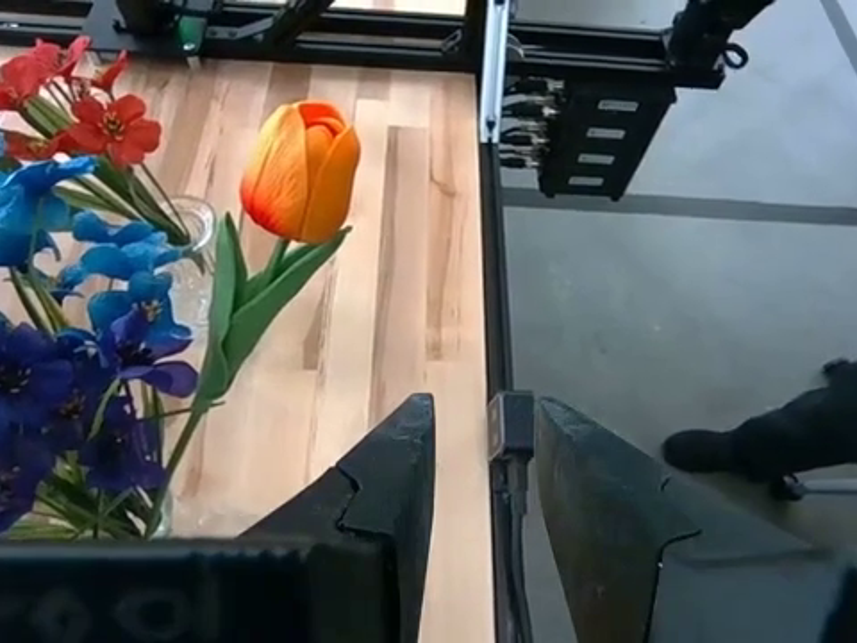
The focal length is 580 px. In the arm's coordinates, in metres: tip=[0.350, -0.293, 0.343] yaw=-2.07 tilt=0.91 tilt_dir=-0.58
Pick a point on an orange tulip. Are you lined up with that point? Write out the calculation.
Orange tulip: pixel (302, 170)
Going straight down, the gripper lands at: (405, 612)
Gap right in the picture: about -0.048 m
Gap up in the picture: about 0.086 m
Picture right, in the arm's axes = (cos(yaw), sin(yaw)) = (cos(-2.07), sin(-2.07)) = (-0.479, -0.878)
Picture up, in the arm's axes = (-sin(yaw), cos(yaw)) = (0.878, -0.479)
Move = gap right * picture right + gap up * picture up = -0.048 * (-0.479, -0.878) + 0.086 * (0.878, -0.479) = (0.098, 0.001) m
Goal = tip + move = (0.350, -0.293) + (0.098, 0.001) = (0.448, -0.292) m
Length of the move = sqrt(0.098^2 + 0.001^2) = 0.098 m
Lined up (within 0.02 m)? 0.098 >= 0.02, so no
